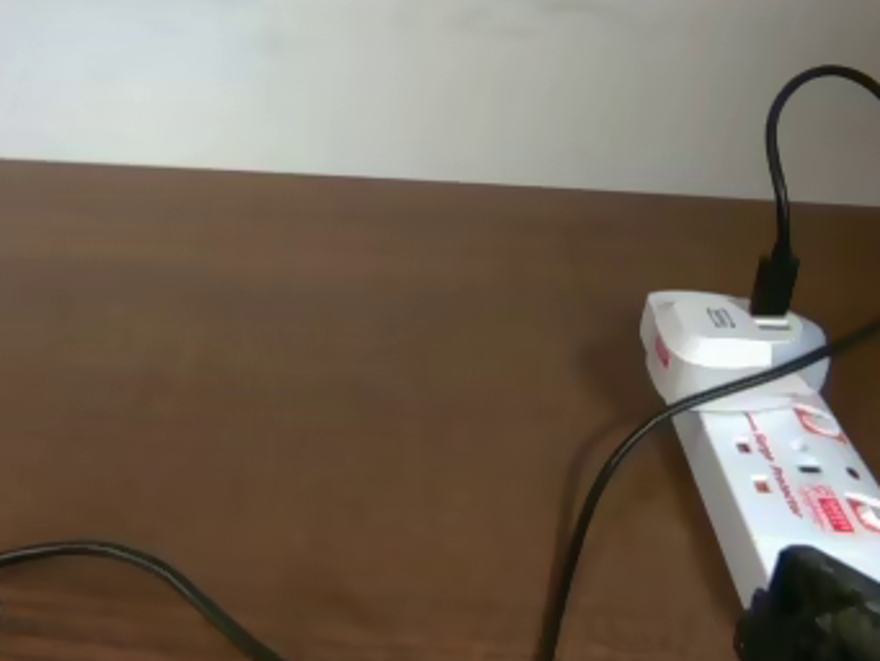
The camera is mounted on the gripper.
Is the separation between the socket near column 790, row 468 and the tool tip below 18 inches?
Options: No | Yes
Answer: Yes
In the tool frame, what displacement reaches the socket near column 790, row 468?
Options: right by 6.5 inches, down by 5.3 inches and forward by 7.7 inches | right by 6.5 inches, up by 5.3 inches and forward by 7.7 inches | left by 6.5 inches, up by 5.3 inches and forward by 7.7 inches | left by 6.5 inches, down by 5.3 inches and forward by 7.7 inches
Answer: right by 6.5 inches, down by 5.3 inches and forward by 7.7 inches
